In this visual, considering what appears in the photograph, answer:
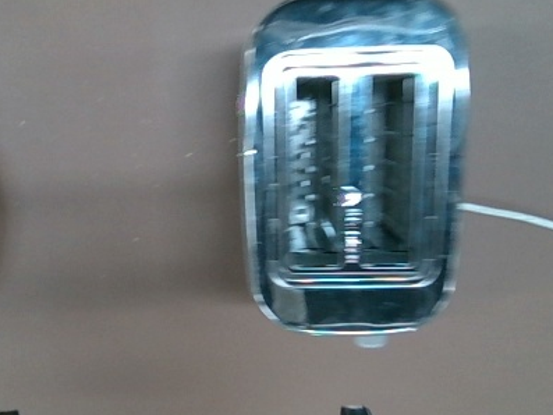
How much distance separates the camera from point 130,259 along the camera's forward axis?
57.5 cm

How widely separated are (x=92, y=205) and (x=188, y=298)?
14.6 centimetres

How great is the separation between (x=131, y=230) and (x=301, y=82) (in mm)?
277

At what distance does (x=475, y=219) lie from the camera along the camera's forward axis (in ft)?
1.912

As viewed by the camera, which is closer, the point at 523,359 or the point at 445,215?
the point at 445,215

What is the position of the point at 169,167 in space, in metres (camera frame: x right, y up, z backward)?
(-0.113, 0.042, -0.559)

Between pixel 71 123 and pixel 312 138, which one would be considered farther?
pixel 71 123

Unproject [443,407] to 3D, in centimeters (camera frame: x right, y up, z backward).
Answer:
(18.6, -22.4, -61.8)

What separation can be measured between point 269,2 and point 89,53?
0.616ft

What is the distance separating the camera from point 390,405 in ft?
2.021

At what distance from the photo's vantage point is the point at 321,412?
24.20 inches

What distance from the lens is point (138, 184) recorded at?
0.561m

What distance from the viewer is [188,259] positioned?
57.7 cm

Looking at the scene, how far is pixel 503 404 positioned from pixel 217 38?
1.652ft

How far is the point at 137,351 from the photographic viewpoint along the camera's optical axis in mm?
593

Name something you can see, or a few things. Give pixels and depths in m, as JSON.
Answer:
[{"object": "toaster", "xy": [354, 213], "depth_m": 0.397}]

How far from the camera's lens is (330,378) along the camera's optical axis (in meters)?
0.608

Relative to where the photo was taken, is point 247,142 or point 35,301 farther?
point 35,301
